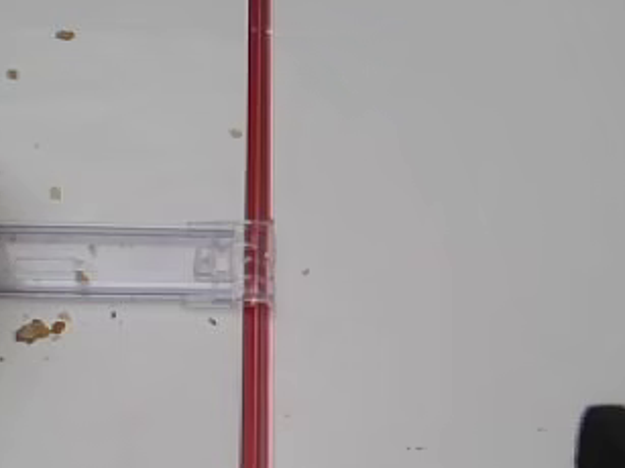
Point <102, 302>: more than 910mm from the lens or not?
No
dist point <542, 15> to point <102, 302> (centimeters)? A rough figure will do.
About 26cm
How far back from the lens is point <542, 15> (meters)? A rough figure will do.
About 0.50m
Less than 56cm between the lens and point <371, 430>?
Yes
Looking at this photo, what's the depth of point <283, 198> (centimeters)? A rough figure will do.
About 43cm
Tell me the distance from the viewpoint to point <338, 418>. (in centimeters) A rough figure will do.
About 37cm
